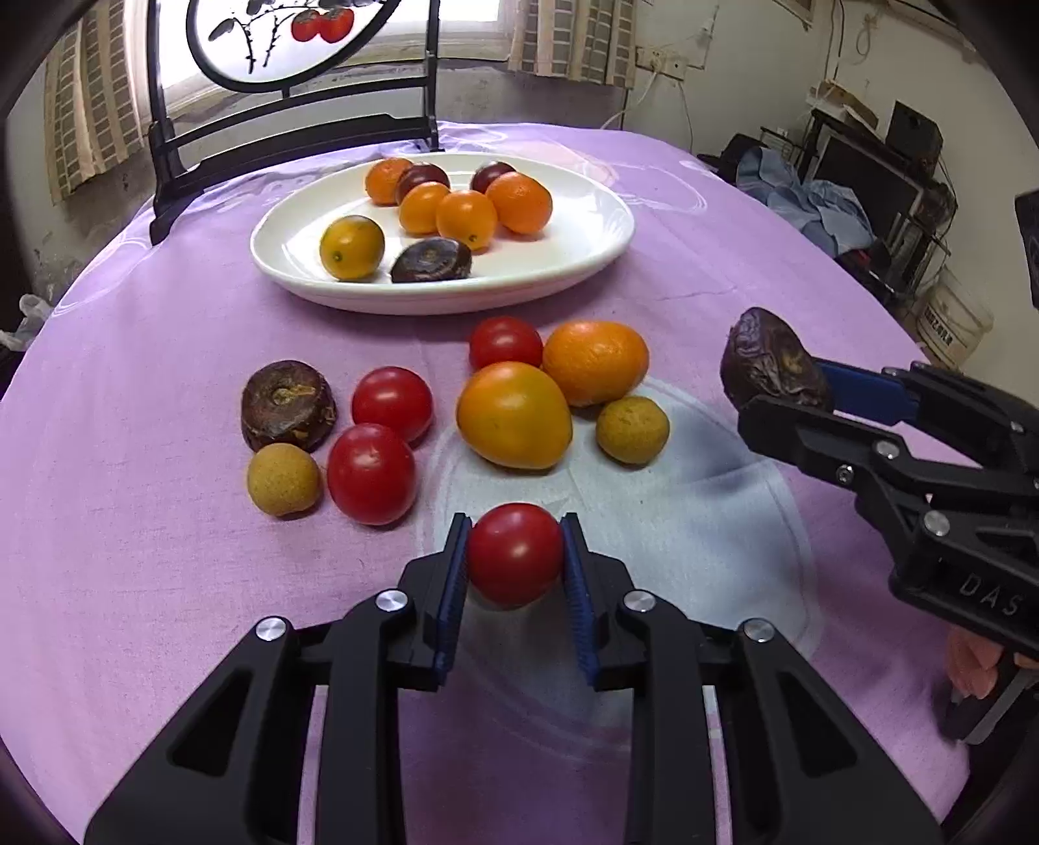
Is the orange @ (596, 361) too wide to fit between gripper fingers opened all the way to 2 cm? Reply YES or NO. YES
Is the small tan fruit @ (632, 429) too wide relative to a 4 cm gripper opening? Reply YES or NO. NO
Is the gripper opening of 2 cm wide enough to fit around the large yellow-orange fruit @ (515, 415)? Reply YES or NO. NO
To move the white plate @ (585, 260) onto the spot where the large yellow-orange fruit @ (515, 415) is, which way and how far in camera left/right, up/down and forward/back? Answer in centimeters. left 3.4 cm / down 7.5 cm / back 4.7 cm
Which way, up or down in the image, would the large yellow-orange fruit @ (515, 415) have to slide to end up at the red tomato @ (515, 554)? down
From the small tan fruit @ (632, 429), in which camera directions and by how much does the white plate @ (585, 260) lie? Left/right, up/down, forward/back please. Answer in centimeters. left 0.9 cm / up 8.0 cm / forward 3.5 cm
